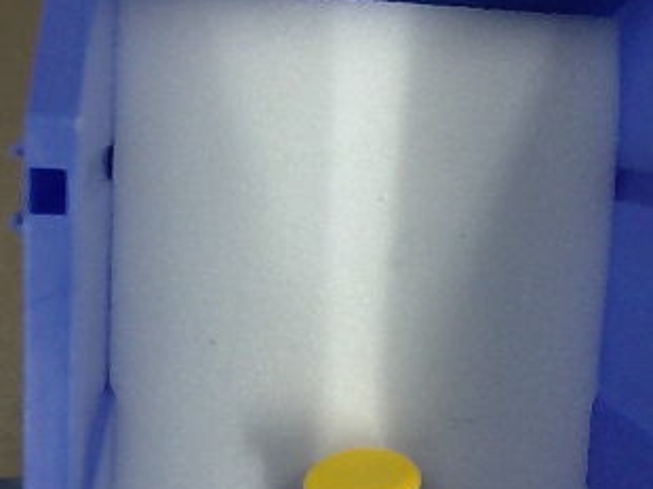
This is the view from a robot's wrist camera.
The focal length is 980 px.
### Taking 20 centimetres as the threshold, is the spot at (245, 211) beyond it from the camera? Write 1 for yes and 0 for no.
1

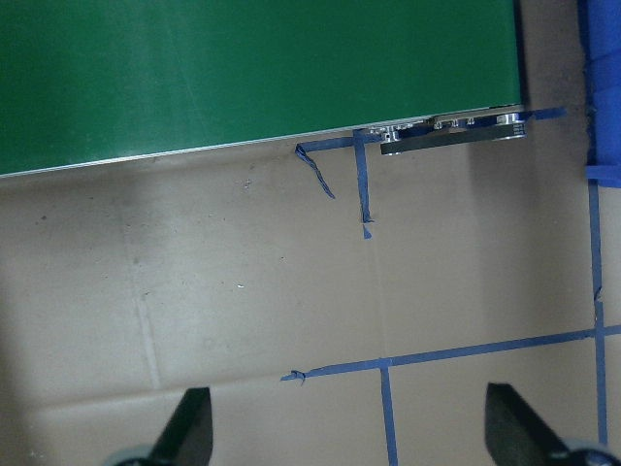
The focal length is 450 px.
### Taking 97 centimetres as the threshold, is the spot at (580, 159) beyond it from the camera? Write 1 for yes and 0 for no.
0

